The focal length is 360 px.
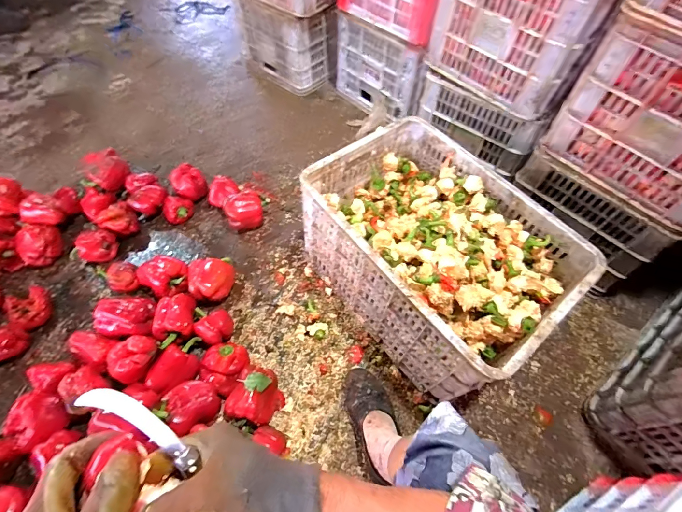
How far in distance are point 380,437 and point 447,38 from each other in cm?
91.6

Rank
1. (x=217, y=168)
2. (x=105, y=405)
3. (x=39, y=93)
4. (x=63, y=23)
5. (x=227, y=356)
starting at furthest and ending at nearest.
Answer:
(x=63, y=23), (x=39, y=93), (x=217, y=168), (x=227, y=356), (x=105, y=405)

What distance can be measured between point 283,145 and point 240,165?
0.16m

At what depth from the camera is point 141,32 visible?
1519 millimetres

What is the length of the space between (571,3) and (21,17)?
7.468 feet

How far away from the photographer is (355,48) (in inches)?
45.88

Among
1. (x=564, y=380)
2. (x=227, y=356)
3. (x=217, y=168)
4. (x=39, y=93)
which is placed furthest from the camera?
(x=39, y=93)

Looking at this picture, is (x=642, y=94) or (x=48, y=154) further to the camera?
(x=48, y=154)

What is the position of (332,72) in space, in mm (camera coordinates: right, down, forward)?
(-32, -698, 1355)

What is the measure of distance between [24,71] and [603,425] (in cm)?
212.1

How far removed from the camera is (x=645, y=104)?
24.92 inches

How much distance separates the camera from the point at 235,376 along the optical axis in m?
0.74

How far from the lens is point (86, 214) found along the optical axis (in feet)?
3.16

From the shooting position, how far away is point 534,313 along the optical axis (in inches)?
25.21

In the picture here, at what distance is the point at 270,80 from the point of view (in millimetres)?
1369

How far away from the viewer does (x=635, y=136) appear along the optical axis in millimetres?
676

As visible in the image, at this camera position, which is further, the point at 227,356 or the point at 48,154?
the point at 48,154

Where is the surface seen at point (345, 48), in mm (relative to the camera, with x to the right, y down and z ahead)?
(15, -694, 1190)

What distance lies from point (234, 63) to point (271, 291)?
105.0 cm

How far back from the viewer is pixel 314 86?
135.3 centimetres

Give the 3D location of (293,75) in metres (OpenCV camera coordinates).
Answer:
(-0.169, -0.641, 1.264)

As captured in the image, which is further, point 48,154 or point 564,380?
point 48,154

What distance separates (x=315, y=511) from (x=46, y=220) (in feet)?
3.34
